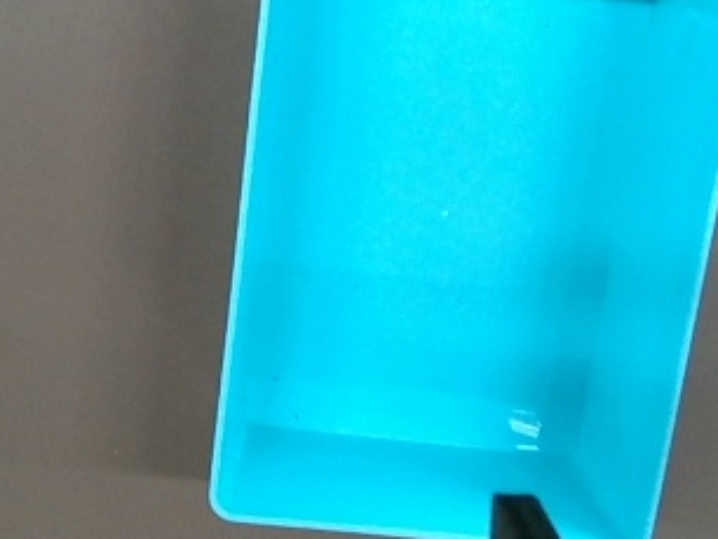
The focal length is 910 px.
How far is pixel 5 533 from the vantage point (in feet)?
1.969

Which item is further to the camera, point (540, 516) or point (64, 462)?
point (64, 462)

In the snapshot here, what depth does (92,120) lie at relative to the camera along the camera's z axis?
1.758 ft

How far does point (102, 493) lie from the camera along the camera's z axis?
1.961ft

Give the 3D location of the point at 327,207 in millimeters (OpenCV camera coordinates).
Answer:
(-20, -39, 561)

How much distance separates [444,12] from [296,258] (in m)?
0.175

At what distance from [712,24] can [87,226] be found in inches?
14.69

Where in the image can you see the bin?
(263, 205)

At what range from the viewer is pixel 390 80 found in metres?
0.544

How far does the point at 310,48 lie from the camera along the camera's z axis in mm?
535

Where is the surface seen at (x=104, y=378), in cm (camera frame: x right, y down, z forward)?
(-16.3, 6.9, 57.8)

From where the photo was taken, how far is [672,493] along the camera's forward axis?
0.626 m

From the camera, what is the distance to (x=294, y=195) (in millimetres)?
557

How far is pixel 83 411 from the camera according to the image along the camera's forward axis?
58.2 cm

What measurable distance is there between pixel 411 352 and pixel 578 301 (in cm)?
10.9

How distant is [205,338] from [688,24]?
33.8 cm

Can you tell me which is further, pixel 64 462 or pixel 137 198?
pixel 64 462
